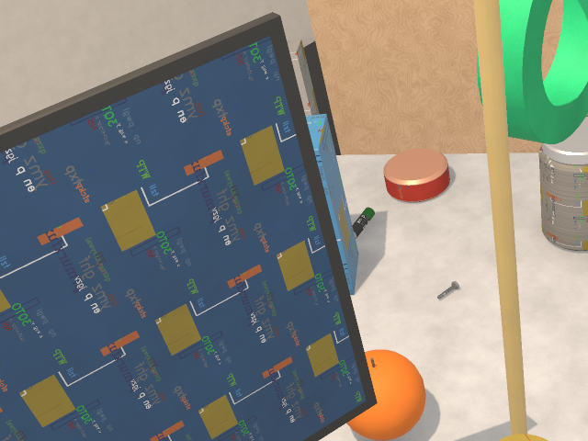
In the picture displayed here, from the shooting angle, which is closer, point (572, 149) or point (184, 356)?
point (184, 356)

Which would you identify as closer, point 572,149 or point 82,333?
point 82,333

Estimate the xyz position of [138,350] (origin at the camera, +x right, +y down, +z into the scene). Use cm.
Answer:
(-9.5, 7.9, 43.0)

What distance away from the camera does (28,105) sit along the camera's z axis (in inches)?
119.46

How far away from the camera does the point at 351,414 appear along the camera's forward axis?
1.825ft

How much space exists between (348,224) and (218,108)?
44.9 centimetres

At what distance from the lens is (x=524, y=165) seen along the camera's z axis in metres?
0.94

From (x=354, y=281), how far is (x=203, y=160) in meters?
0.45

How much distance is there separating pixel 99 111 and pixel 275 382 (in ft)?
0.78

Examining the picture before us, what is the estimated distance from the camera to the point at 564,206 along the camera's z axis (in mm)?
750

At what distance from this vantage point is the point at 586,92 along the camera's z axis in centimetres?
39.7

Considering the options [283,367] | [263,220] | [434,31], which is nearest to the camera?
[263,220]

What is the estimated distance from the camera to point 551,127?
37.4cm

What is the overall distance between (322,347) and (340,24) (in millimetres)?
859

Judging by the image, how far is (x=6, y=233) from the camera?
1.180 ft

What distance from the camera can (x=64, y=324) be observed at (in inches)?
15.67

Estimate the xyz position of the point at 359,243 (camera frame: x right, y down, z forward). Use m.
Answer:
(0.082, 0.028, 0.884)

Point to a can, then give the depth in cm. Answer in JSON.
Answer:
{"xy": [416, 175], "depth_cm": 91.3}
